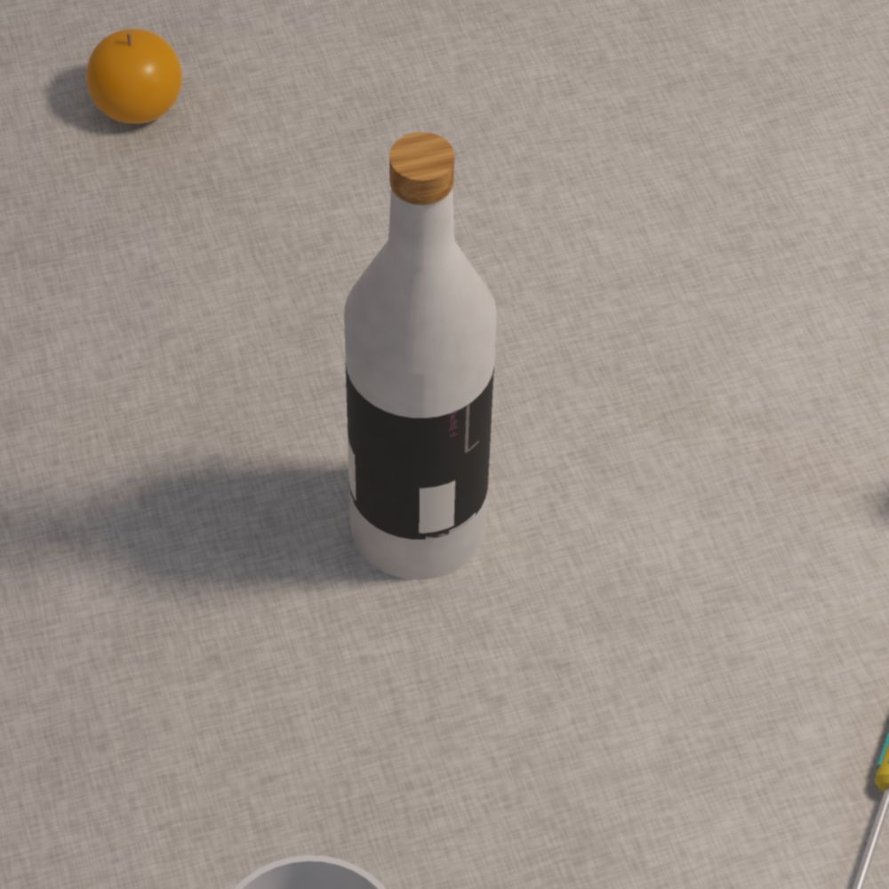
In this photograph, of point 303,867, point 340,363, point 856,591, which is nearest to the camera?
point 303,867

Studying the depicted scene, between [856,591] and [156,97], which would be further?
[156,97]

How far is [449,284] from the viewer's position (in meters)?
1.156

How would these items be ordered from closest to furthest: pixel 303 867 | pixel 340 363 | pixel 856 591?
pixel 303 867 < pixel 856 591 < pixel 340 363

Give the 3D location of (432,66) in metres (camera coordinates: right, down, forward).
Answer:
(-0.008, -0.244, 1.556)

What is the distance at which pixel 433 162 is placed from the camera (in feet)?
3.616

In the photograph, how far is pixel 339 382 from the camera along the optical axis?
1405mm

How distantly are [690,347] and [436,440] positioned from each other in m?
0.258

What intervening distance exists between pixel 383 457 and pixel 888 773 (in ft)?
1.006

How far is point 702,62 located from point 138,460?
0.468 metres

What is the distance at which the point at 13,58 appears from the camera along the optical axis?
1555 millimetres

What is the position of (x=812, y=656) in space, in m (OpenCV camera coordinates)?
(0.199, 0.115, 1.301)

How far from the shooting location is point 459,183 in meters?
1.497

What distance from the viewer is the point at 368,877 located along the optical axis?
44.36 inches

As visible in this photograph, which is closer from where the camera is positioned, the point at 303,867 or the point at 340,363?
the point at 303,867

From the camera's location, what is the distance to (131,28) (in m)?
1.502

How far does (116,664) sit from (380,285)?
0.276m

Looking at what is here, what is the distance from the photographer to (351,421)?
124.6cm

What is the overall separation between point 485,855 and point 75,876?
0.684 ft

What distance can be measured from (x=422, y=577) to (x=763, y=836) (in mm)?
234

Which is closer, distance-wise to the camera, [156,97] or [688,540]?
[688,540]

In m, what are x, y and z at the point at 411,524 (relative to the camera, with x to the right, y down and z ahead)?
(-0.018, 0.043, 1.282)

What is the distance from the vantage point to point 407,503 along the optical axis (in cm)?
126.7
